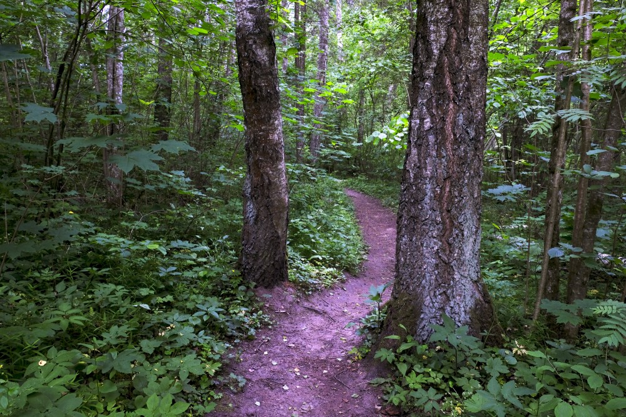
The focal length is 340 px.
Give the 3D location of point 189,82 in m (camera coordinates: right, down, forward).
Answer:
(-3.63, -3.71, 9.90)

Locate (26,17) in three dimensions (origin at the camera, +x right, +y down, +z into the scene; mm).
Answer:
(-3293, -2195, 3861)

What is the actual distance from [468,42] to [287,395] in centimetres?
369

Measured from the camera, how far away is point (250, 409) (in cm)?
289

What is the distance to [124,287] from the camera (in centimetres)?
378

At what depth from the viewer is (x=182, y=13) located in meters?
5.50

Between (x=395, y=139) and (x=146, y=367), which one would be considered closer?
(x=146, y=367)

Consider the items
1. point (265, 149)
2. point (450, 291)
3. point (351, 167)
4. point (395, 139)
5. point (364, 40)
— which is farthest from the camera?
point (351, 167)

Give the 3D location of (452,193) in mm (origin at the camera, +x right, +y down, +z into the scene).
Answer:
(1290, -139, 3109)

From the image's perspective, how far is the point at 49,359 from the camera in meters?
2.16

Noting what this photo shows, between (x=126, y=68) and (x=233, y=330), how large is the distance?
26.7 feet

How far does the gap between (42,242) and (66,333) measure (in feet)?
2.65

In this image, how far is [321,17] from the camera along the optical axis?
14.4 meters

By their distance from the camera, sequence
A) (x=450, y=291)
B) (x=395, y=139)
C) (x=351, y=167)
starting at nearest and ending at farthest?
(x=450, y=291)
(x=395, y=139)
(x=351, y=167)

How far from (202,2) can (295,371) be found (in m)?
5.26

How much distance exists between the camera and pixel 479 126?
10.3ft

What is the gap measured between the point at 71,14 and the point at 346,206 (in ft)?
30.2

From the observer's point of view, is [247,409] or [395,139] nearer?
[247,409]

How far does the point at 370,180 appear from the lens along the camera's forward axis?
63.0 ft

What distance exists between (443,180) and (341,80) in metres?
14.0

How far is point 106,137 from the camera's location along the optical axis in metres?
2.00

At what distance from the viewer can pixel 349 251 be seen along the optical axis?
717 cm

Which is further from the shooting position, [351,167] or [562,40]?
[351,167]
